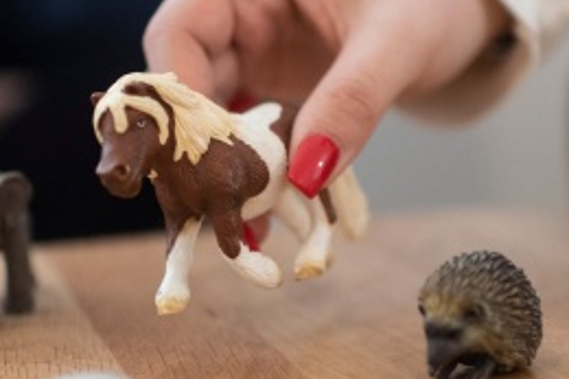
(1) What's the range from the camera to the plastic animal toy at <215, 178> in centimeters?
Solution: 61.9 cm
